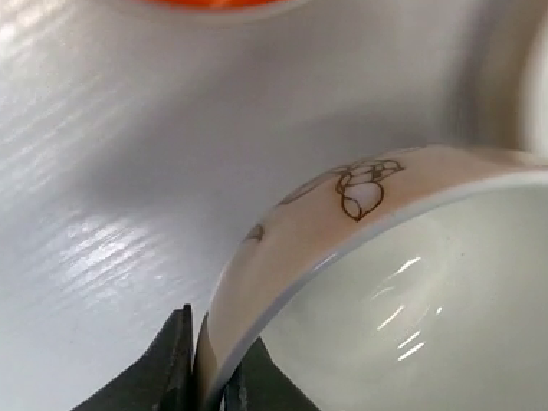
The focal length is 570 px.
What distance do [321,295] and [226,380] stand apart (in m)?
0.072

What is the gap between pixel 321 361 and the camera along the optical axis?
0.169m

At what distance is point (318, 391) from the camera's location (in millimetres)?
167

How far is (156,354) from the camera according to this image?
10.8 centimetres

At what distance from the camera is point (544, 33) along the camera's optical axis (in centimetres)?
15.8

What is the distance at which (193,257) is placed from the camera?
0.212m

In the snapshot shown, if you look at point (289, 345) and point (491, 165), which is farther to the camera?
point (289, 345)

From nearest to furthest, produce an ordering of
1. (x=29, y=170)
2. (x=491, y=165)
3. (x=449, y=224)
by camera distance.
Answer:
1. (x=491, y=165)
2. (x=449, y=224)
3. (x=29, y=170)

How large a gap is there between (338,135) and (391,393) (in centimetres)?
9.3

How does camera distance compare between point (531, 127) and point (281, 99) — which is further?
point (281, 99)

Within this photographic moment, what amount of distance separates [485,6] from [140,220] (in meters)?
0.145

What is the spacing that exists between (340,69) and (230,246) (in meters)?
0.075

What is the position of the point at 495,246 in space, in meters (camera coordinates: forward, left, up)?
(0.158, -0.061, -0.012)

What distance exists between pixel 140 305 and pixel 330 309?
0.269 ft

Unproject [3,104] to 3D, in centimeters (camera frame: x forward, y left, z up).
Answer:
(18.0, 8.7, 3.3)

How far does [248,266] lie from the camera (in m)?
0.121

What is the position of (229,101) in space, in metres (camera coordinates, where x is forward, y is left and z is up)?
(0.198, 0.016, 0.036)

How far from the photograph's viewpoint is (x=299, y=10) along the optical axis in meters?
0.195

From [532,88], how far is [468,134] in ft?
0.208

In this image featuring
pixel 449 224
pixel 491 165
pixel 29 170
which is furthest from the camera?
pixel 29 170

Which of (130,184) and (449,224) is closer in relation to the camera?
(449,224)

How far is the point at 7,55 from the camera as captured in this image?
0.176 metres

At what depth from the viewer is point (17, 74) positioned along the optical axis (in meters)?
0.178
